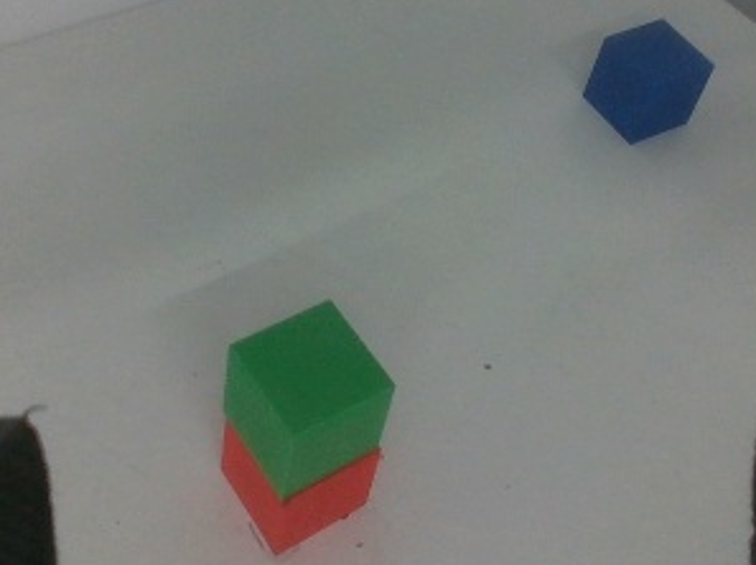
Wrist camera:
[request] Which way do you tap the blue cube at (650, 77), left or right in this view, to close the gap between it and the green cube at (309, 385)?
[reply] Left.
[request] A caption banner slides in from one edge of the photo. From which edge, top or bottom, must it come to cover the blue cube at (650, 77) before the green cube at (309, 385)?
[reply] Top.
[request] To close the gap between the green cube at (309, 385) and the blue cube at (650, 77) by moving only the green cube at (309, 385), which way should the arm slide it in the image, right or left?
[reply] Right.
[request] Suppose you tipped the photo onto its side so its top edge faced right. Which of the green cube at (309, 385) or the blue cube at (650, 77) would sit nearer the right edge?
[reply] The blue cube.
